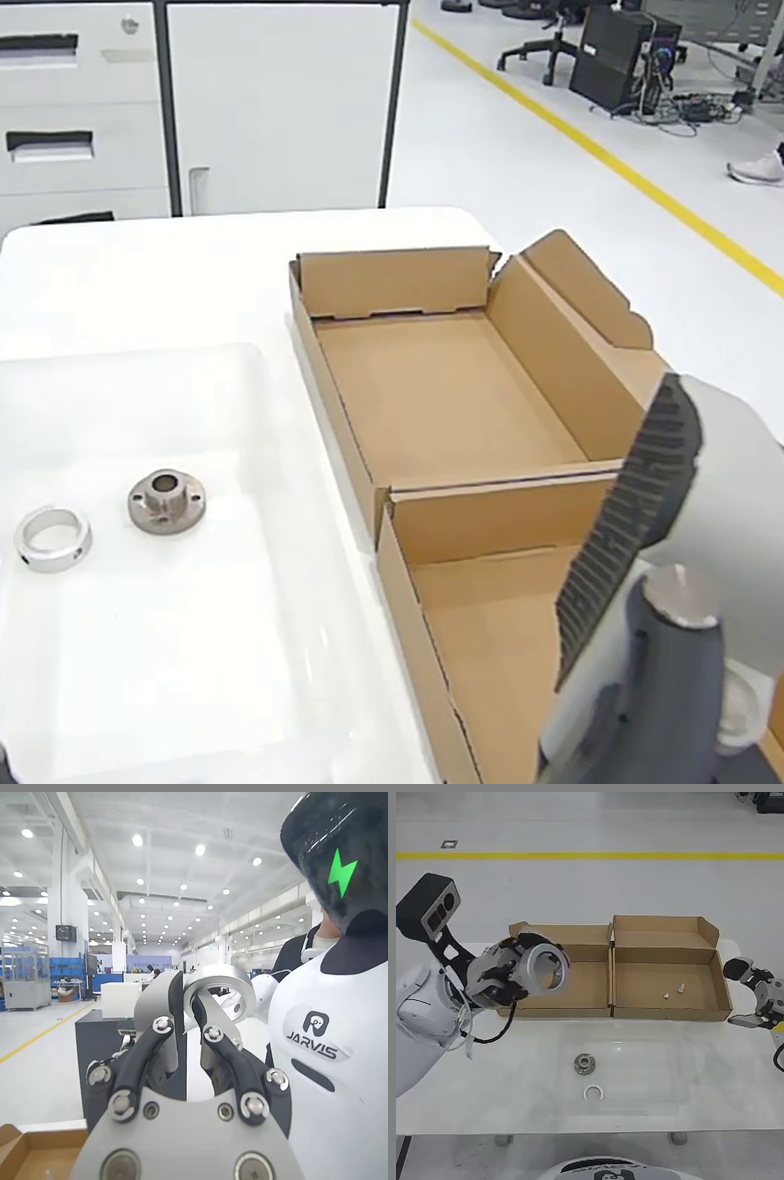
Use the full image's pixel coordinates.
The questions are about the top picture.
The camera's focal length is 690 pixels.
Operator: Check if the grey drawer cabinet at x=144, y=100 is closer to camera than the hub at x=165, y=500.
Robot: no
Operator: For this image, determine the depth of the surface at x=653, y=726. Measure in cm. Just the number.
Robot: 7.3
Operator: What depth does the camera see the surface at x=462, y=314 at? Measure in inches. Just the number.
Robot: 29.5
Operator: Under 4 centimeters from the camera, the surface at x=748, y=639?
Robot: no
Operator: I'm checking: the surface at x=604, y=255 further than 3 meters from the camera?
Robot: no
